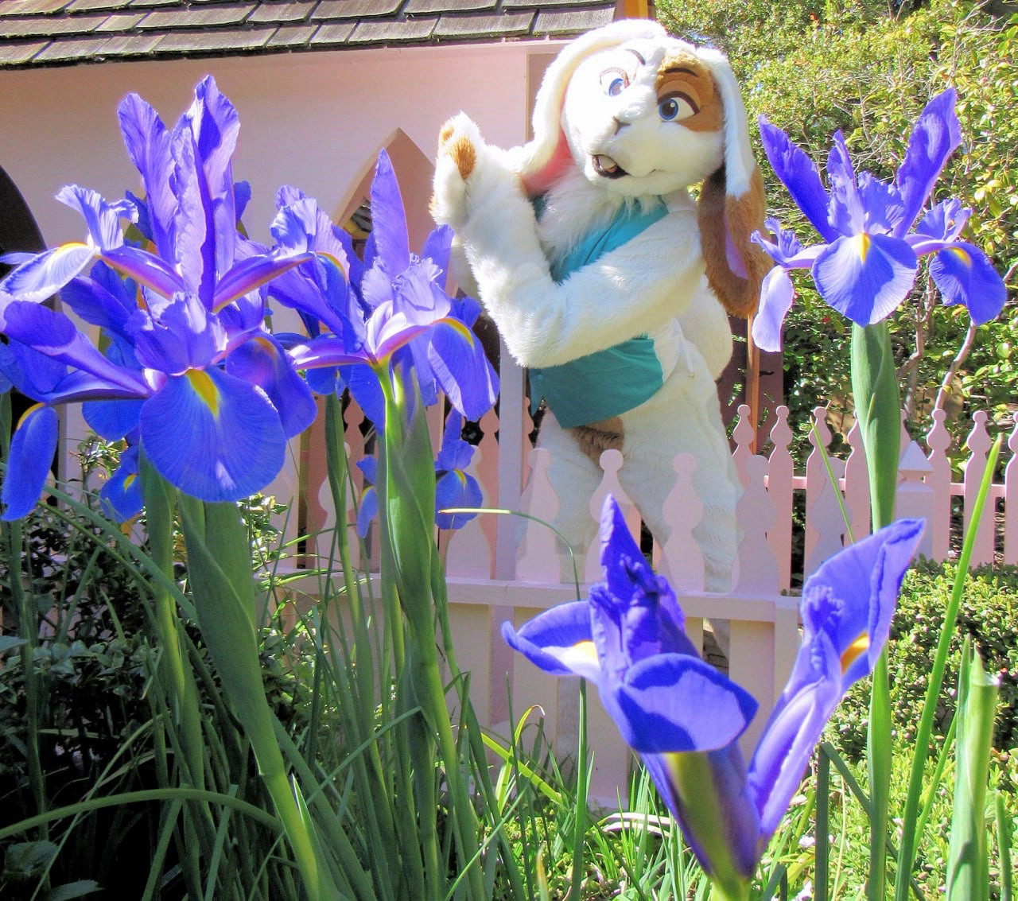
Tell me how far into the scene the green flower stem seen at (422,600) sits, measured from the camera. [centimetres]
~88.3 cm
